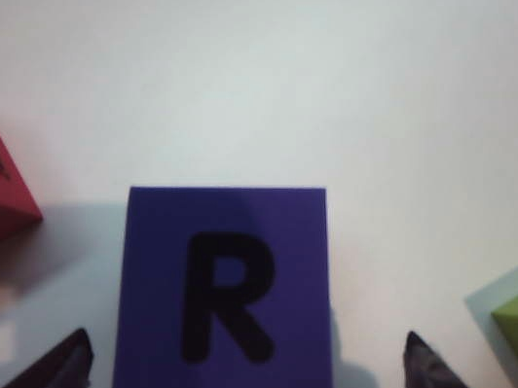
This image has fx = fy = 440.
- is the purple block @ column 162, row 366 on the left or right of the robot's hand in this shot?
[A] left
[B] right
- A
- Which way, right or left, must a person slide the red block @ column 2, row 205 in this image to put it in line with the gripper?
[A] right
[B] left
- A
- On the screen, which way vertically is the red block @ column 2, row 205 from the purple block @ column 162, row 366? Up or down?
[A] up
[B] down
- A
